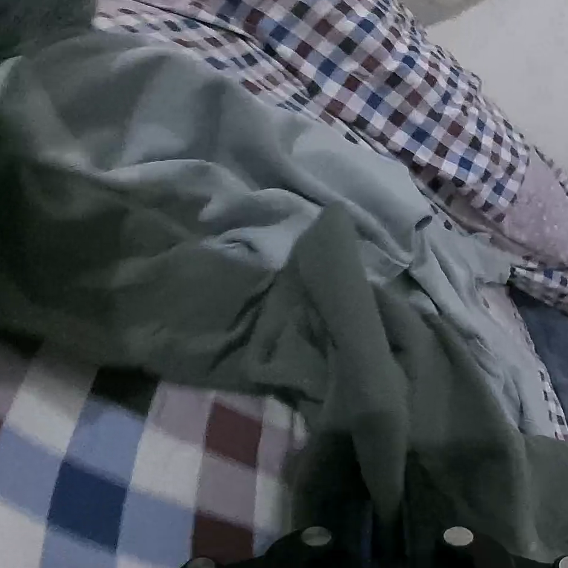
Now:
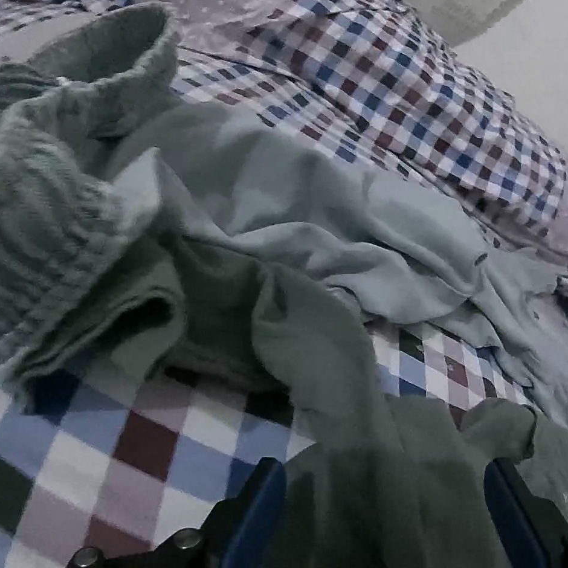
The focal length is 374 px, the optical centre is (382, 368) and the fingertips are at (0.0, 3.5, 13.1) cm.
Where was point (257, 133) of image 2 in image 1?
[162, 57]
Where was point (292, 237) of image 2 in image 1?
[180, 176]
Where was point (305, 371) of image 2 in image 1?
[169, 335]
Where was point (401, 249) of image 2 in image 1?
[323, 202]
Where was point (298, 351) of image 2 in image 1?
[163, 311]
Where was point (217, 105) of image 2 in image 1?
[134, 37]
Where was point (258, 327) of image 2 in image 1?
[118, 284]
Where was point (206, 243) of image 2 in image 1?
[57, 175]
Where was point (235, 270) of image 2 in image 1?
[91, 211]
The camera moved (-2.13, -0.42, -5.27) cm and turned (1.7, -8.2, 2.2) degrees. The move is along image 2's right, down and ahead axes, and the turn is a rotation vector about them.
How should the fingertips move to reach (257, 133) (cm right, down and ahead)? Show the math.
Match in image 1: (162, 57)
Lens distortion: too large to triangulate
Estimated depth ≈ 17.9 cm
Right of the camera ≈ -7.4 cm
Down from the camera ≈ -13.9 cm
From the fingertips = (right, down, depth) − fingertips = (-7.4, -13.9, 17.9) − (0.0, 3.5, 13.1) = (-7.4, -17.4, 4.8) cm
Between the fingers? no
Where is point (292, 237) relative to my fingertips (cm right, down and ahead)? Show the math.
Match in image 1: (180, 176)
Lens distortion: too large to triangulate
Estimated depth ≈ 20.0 cm
Right of the camera ≈ -5.2 cm
Down from the camera ≈ -7.5 cm
From the fingertips = (right, down, depth) − fingertips = (-5.2, -7.5, 20.0) − (0.0, 3.5, 13.1) = (-5.2, -11.0, 6.9) cm
Between the fingers? no
